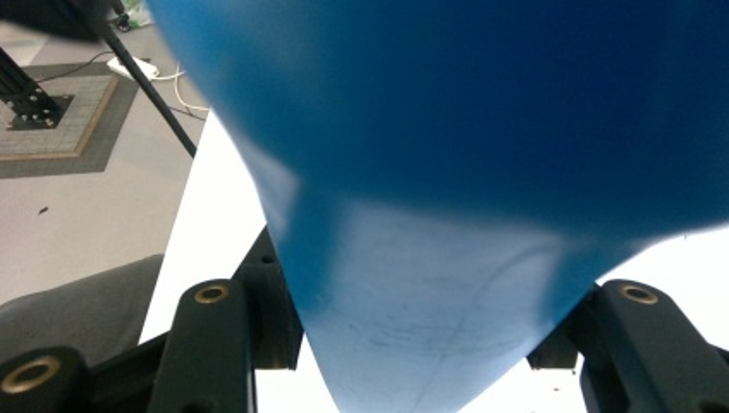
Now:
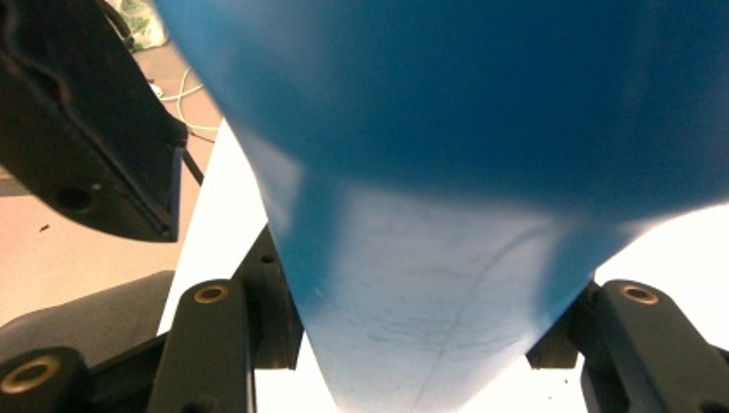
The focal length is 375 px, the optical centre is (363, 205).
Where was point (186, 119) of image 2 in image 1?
[182, 99]
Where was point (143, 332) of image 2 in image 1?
[134, 318]
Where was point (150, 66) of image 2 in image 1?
[147, 44]
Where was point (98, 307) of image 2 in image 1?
[88, 292]
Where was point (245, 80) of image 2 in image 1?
moved
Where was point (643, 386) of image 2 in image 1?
on the gripper
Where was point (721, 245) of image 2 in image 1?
out of view
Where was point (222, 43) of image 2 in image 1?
moved
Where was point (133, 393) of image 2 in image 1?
on the gripper
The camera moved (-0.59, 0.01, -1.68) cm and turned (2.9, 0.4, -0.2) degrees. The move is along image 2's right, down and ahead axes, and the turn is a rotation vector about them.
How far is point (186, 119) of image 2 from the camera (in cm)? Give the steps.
Match in image 1: (182, 99)
Lens distortion: small
Without the rotation = (182, 99) rotated by (-2.9, -0.4, 0.2) degrees = (181, 118)
Disparity in x = 181 - 186 = -5 px, too small to triangulate
Depth ≈ 151.0 cm
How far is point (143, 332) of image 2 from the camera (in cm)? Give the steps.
Match in image 1: (134, 318)
Lens distortion: small
Without the rotation = (134, 318) rotated by (-2.9, -0.4, 0.2) degrees = (126, 339)
Disparity in x = 126 - 143 = -17 px
Pixels from centre = 126 - 363 = -237 px
Depth = (focal length × move right - pixels from centre × move ahead) / disparity = (375 × (-0.59) - (-237) × (-1.68)) / (-17) = (-221.25 - 398.16) / (-17) = -619.41 / (-17) = 36.4 cm
